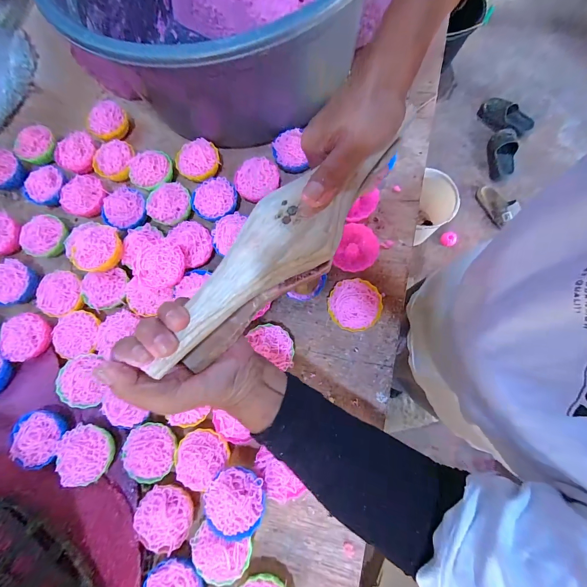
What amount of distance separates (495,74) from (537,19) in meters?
0.24

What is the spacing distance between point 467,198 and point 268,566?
1396 mm

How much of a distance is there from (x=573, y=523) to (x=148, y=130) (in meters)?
0.63

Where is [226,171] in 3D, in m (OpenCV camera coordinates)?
(-0.100, -0.183, 0.450)

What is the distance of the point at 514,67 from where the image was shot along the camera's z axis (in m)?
1.29

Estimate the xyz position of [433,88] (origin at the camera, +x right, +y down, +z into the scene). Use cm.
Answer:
(20.2, -29.5, 43.4)

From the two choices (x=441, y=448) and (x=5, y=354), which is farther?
(x=441, y=448)

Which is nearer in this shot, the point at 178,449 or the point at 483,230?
the point at 178,449

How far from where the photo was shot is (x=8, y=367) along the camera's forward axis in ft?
1.22

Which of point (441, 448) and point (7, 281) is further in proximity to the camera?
point (441, 448)

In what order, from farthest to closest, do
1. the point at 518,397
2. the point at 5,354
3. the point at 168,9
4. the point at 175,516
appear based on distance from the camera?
the point at 168,9, the point at 5,354, the point at 175,516, the point at 518,397

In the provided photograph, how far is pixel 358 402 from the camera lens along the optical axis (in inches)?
13.81

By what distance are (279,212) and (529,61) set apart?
173.9 cm

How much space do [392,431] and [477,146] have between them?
117.8 centimetres

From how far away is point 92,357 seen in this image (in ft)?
1.20

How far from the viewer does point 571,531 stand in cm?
16.8

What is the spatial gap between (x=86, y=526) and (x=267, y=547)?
0.20m

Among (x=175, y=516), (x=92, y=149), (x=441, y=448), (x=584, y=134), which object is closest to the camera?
(x=175, y=516)

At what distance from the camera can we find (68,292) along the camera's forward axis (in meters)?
0.39

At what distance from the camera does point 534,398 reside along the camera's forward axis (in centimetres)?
21.0

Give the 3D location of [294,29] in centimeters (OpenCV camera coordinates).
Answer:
(0.1, -23.9, 27.3)

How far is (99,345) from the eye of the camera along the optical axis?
0.37 m

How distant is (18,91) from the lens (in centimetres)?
49.1
